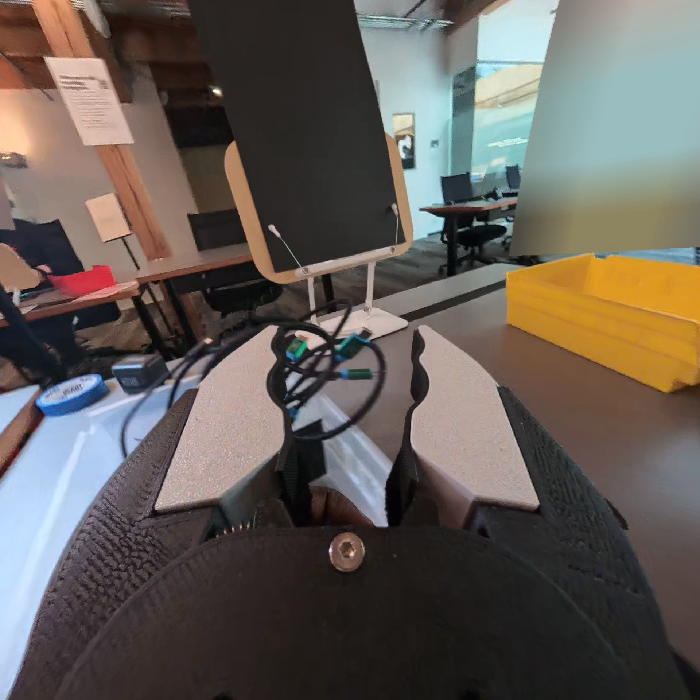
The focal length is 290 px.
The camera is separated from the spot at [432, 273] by 137 inches.
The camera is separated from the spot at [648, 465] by 11 inches.
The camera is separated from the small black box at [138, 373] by 20 inches.
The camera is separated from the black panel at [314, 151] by 20 inches.
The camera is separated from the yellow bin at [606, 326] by 16 inches.
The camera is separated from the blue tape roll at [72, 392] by 21 inches.
